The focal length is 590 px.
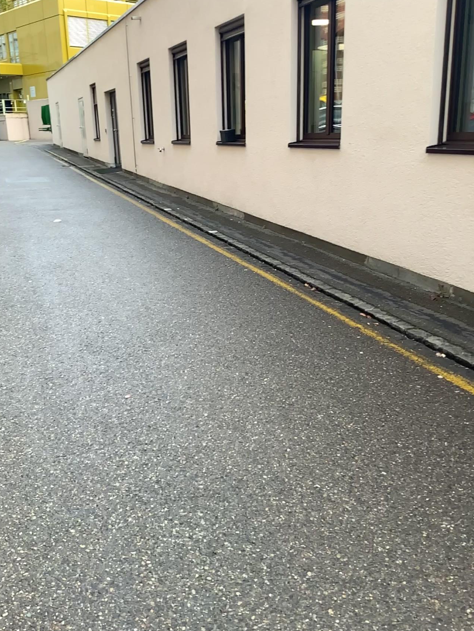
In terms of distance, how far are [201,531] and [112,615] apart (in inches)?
19.1

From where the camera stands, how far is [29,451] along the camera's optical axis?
282cm

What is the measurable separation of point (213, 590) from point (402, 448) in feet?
4.25

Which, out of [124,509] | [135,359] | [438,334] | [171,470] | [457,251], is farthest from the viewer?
[457,251]

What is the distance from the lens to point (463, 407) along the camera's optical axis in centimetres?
338

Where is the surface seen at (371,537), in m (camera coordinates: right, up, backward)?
(0.51, -0.85, -2.30)

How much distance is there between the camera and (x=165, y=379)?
3636mm

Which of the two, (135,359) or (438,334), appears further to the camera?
(438,334)

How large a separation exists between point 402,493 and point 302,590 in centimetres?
75

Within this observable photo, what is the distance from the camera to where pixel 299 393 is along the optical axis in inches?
138

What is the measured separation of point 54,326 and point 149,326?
710 millimetres

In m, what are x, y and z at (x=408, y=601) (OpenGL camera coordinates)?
(0.57, -0.95, -2.01)

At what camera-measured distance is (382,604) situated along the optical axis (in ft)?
6.55

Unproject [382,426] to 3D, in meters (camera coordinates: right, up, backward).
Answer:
(0.76, -0.58, -3.14)

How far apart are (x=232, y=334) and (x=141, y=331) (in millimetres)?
684

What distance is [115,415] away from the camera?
10.5 ft

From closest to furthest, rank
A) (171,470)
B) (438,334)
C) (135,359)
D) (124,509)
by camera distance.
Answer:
(124,509)
(171,470)
(135,359)
(438,334)

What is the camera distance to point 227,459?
280 centimetres

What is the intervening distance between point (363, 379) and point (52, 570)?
7.32ft

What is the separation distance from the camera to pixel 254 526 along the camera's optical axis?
2352 mm

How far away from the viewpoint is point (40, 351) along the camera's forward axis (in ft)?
13.1
